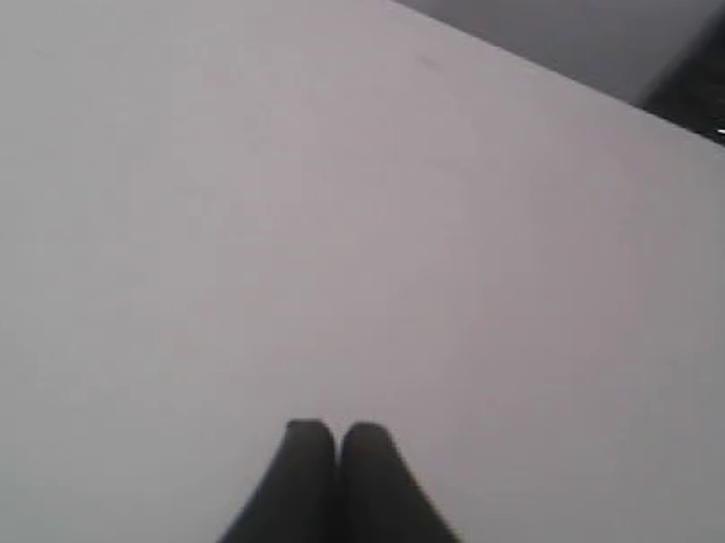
Tell me which of the spot at <86, 481> and the spot at <506, 424> sits nearer to the lens.

Looking at the spot at <86, 481> and the spot at <506, 424>, the camera sits closer to the spot at <86, 481>.

Camera-to-spot at <246, 301> range? No need to be exact.

Looking through the camera, the spot at <246, 301> is about 0.28 m away.

Could you tell me how far apart the spot at <246, 301> and the spot at <435, 262> really are? No need to be exact.

A straight line from the spot at <246, 301> to the spot at <435, 262> would be 0.08 m long.

For this image, determine the depth of the spot at <186, 367>. No need to be exact.

The spot at <186, 367> appears at a camera distance of 0.26 m.

Quick sanity check: the spot at <435, 262> more than 0.7 m out from the camera? True or false?

false

Tell me whether the spot at <688, 166> is closer to the camera than the spot at <371, 376>. True or false?

false

